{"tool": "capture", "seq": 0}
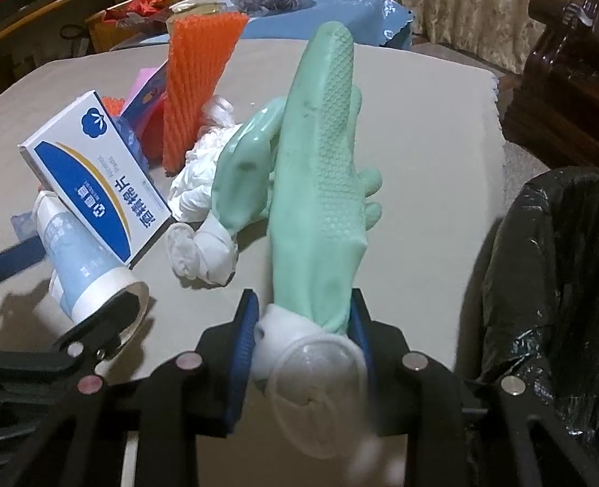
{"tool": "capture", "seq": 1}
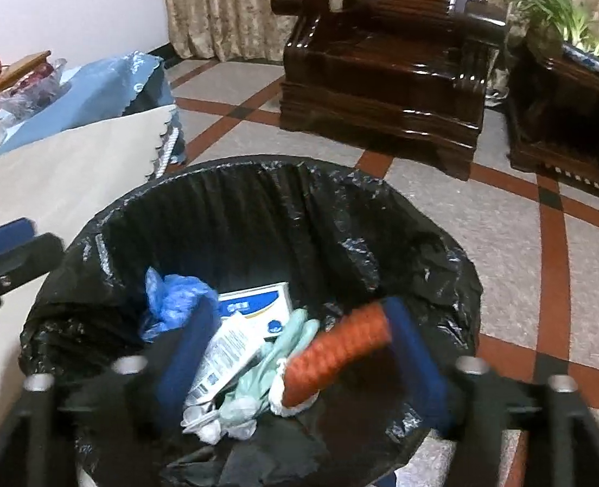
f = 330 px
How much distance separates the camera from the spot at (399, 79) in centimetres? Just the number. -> 97.6
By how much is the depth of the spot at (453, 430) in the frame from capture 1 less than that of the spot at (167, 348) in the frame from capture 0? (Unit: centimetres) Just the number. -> 10.7
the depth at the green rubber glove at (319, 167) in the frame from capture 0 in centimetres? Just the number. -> 10.4
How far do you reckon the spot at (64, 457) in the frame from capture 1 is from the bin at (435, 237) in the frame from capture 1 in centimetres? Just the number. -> 24.3
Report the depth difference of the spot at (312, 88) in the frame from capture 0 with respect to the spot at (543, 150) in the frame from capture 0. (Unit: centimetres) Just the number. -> -87.7
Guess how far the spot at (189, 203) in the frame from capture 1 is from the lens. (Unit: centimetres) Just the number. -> 34.3
